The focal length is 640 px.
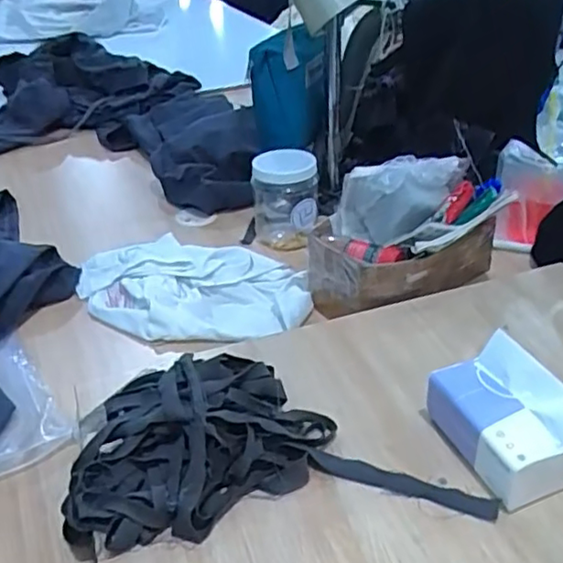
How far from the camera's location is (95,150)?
1263 millimetres

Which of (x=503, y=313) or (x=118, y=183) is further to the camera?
(x=118, y=183)

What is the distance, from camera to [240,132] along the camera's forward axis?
3.631 ft

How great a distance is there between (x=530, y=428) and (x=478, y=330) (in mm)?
201

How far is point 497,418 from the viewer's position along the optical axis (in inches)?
20.55

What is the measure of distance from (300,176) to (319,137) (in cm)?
16.5

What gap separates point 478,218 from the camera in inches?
29.17

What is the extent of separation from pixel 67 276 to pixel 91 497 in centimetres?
40.3

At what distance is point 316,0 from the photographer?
915 millimetres

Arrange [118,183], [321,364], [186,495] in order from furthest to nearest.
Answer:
[118,183], [321,364], [186,495]

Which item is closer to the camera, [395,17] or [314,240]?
[314,240]

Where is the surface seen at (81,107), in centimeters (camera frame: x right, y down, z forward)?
(-43.9, -38.1, 140.6)

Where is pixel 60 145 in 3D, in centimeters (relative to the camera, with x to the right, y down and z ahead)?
(-45.0, -27.8, 131.1)

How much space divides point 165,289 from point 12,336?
7.49 inches

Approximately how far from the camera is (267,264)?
0.858 metres

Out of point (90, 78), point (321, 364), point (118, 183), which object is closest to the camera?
point (321, 364)

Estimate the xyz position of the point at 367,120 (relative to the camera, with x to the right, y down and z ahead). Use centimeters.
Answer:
(13.9, -26.1, 103.8)

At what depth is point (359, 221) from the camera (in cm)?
81.8

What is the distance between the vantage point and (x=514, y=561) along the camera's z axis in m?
0.475

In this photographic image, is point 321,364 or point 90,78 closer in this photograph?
point 321,364

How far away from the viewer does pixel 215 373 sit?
0.570 meters

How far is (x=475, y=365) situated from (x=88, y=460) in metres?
0.344

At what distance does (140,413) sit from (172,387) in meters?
0.034
